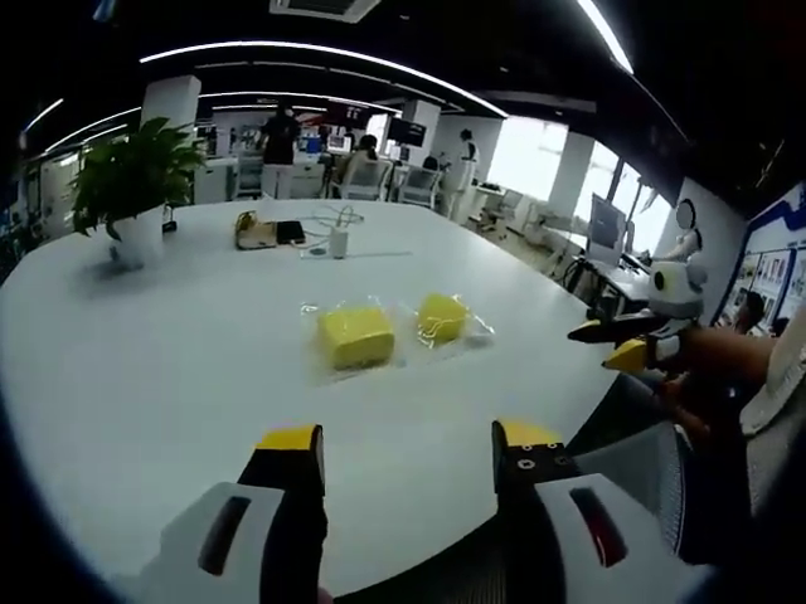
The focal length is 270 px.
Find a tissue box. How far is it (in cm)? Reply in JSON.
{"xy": [357, 339], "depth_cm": 32.0}
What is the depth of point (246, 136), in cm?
419.1
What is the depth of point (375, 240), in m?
0.75
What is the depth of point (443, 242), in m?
0.88
